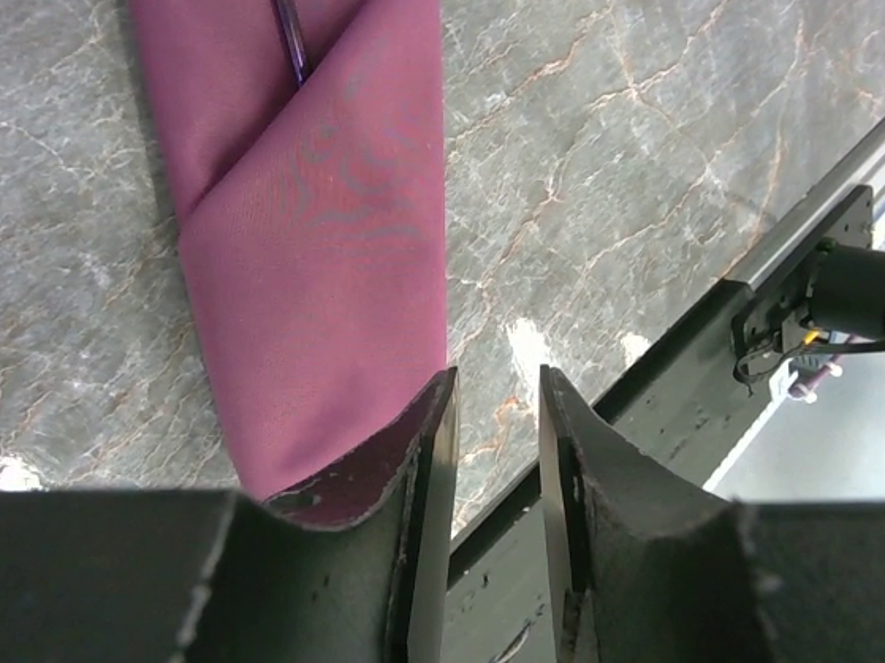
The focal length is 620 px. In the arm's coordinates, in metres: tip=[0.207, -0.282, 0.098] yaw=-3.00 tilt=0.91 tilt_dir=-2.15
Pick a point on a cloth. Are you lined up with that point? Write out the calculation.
Cloth: at (307, 190)
Spot straight below the gripper: (360, 322)
Error right in the picture ≈ -0.015 m
Error up in the picture ≈ 0.043 m
Picture right, in the arm's axes = (cos(yaw), sin(yaw)) = (cos(-3.00), sin(-3.00)) = (-0.990, -0.141)
Picture up, in the arm's axes = (-sin(yaw), cos(yaw)) = (0.141, -0.990)
Move = error right · picture right + error up · picture up = -0.015 · (-0.990, -0.141) + 0.043 · (0.141, -0.990) = (0.021, -0.040) m
Target = tip + move = (0.207, -0.282) + (0.021, -0.040) = (0.228, -0.322) m
Distance to move = √(0.021² + (-0.040)²) = 0.045 m
Lined up (within 0.02 m)? 0.045 ≥ 0.02, so no
